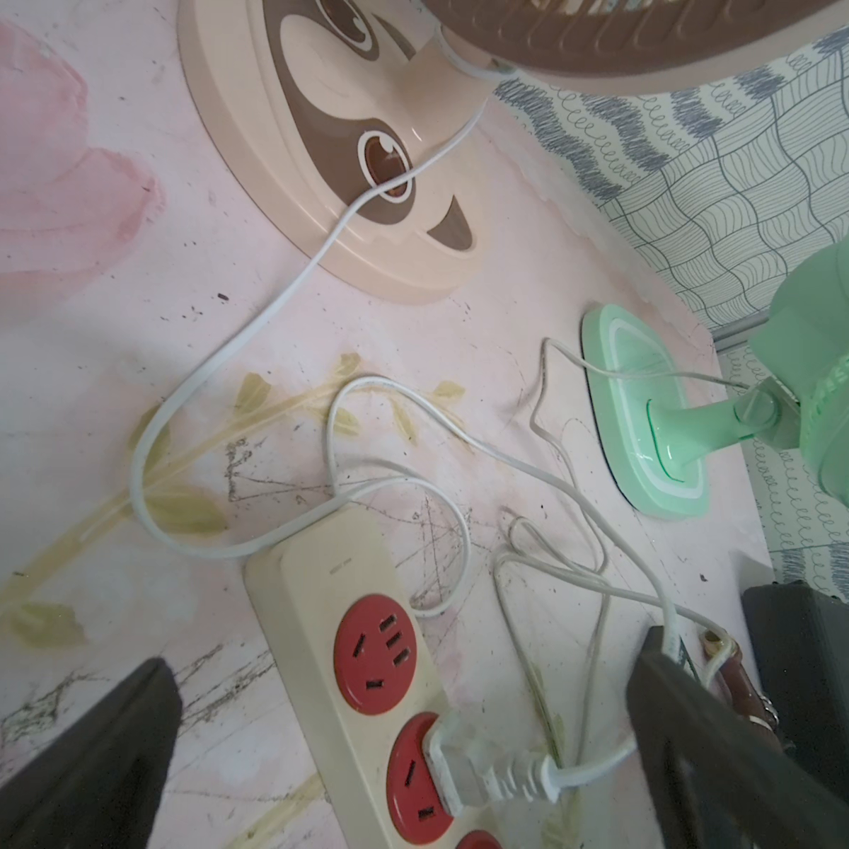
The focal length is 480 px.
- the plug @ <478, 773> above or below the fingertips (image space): below
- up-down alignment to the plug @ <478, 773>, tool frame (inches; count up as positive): -3.3
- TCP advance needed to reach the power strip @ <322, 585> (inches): 2.5
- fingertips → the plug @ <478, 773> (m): 0.091
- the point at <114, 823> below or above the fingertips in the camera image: below
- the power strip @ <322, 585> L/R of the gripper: left
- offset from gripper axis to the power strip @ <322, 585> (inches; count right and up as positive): (-1.2, -1.5)
